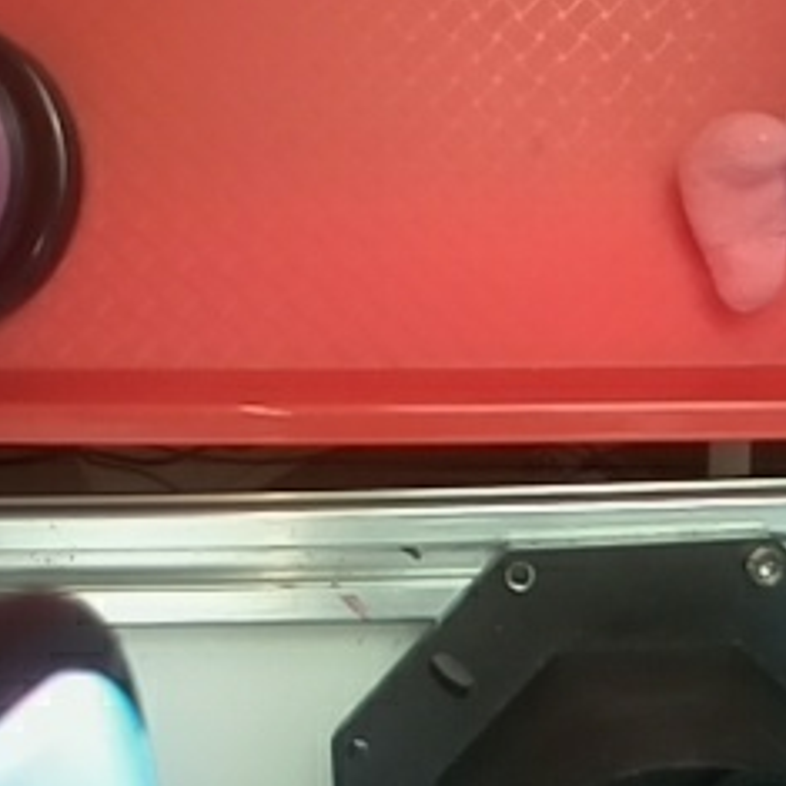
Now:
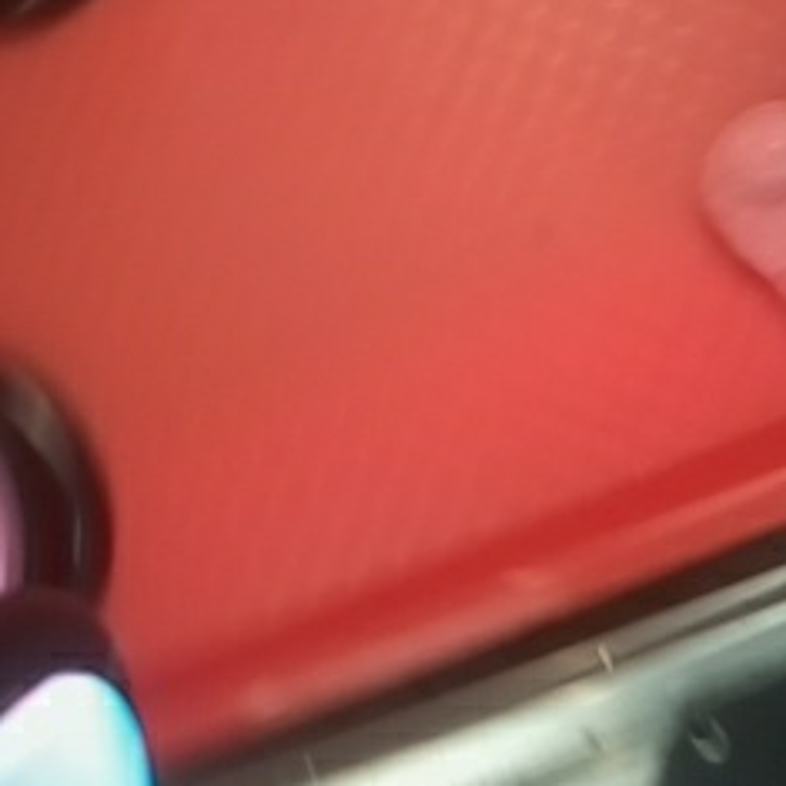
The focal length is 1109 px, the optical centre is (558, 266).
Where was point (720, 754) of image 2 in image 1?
[525, 595]
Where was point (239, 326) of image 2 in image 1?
[251, 118]
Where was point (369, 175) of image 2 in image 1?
[412, 41]
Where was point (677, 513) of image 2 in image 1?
[555, 405]
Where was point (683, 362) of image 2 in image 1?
[604, 291]
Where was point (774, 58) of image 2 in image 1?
[767, 85]
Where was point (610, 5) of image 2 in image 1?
out of view
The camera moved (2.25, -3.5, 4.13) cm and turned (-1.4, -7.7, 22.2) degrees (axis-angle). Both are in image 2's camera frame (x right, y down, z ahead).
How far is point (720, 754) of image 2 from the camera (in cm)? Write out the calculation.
Same point in image 1: (525, 595)
Lens distortion: small
Without the rotation = (525, 595) rotated by (1.4, 7.7, -22.2) degrees = (793, 530)
Parallax in y = 530 - 754 = -224 px
Pixels from centre = 530 - 266 = 264 px
Depth = (focal length · move down - pixels from centre · move ahead) / parallax = (1109 · (-3.5) - 264 · 4.13) / (-224) = (-3881.5 - 1090.32) / (-224) = -4971.82 / (-224) = 22.2 cm
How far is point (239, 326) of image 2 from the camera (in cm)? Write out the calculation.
Same point in image 1: (251, 118)
Lens distortion: small
Without the rotation = (251, 118) rotated by (1.4, 7.7, -22.2) degrees = (366, 191)
Parallax in y = 191 - 326 = -135 px
Pixels from centre = 191 - 266 = -75 px
Depth = (focal length · move down - pixels from centre · move ahead) / parallax = (1109 · (-3.5) - (-75) · 4.13) / (-135) = (-3881.5 - (-309.75)) / (-135) = -3571.75 / (-135) = 26.5 cm
